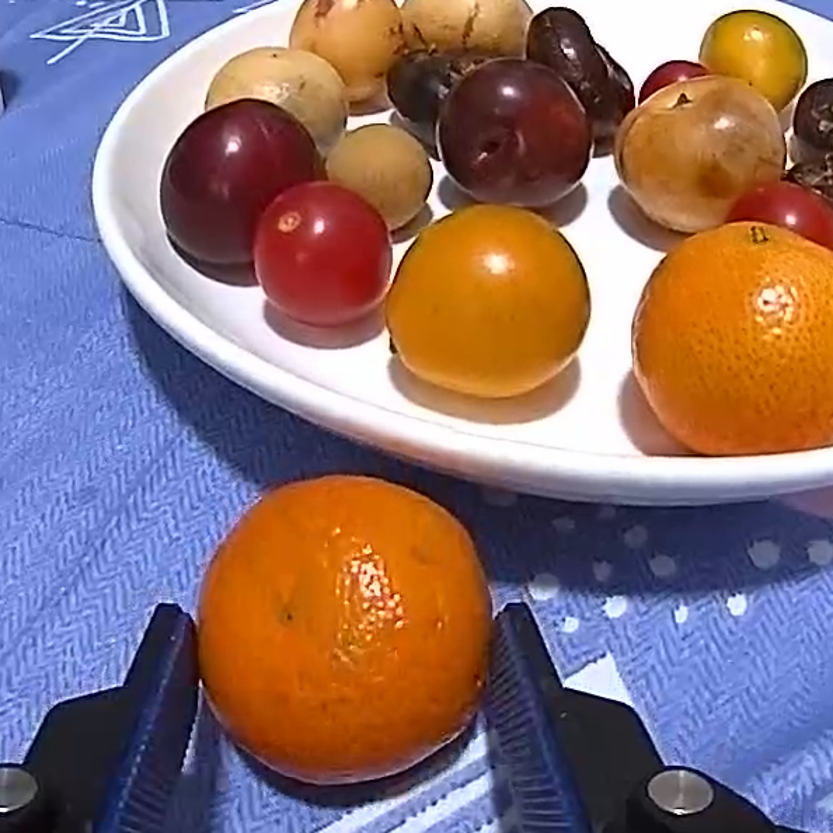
<question>Advising a photographer using on-camera flash on two matching objects: which risks being overexposed, the glossy red tomato seen at (321,240) or the orange seen at (344,602)?</question>
<answer>the orange</answer>
<question>Assuming identical actual sizes, which would cover more pixels: the orange seen at (344,602) or the glossy red tomato seen at (321,240)?</question>
<answer>the orange</answer>
<question>Treating the image as a 2D array with row 0 at the bottom, is the orange seen at (344,602) in a higher-numbered row than the glossy red tomato seen at (321,240)?</question>
<answer>no</answer>
